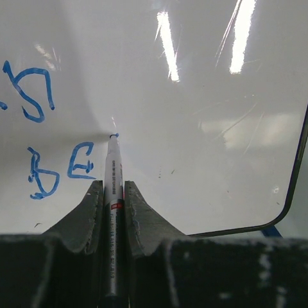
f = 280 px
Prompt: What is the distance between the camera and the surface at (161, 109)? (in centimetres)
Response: 20.6 cm

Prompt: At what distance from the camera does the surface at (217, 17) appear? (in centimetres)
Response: 18.6 cm

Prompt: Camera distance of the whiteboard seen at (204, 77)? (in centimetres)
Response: 20.1 cm

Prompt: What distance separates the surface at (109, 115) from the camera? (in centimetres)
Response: 19.9 cm

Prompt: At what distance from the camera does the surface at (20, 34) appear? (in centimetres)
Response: 16.3 cm

